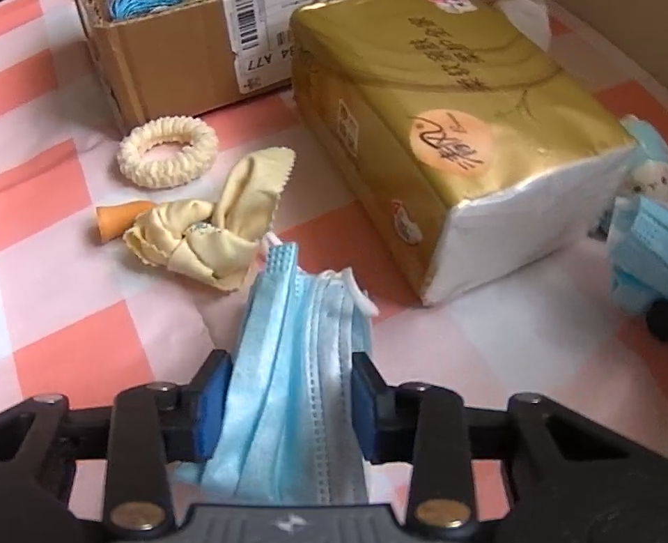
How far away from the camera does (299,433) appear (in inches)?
5.09

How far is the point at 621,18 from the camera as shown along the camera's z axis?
30.7 cm

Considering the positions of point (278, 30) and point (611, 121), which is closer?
point (611, 121)

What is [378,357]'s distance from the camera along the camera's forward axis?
0.19m

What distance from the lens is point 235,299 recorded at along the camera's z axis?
0.20 m

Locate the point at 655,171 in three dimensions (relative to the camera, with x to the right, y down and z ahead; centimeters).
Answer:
(14.3, -4.1, 19.5)

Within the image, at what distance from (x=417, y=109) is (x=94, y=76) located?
217 mm

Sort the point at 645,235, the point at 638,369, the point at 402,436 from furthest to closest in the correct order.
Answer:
1. the point at 638,369
2. the point at 645,235
3. the point at 402,436

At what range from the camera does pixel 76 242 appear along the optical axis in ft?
0.71

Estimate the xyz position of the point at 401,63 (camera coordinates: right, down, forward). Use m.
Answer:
(0.027, -0.080, 0.189)

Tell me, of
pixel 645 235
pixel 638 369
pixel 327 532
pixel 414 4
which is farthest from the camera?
pixel 414 4

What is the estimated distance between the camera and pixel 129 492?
64 millimetres

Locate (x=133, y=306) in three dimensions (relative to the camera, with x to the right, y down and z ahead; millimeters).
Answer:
(-81, 15, 199)

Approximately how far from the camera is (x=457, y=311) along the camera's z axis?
201 mm

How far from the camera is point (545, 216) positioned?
18.1 cm

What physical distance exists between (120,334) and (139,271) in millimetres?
30

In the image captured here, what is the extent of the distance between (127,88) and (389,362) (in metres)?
0.17

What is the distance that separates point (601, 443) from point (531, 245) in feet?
0.43

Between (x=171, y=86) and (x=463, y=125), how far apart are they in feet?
0.47

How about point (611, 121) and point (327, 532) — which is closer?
point (327, 532)

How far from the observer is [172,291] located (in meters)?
0.20

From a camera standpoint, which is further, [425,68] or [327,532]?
[425,68]

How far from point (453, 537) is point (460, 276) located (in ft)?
0.44
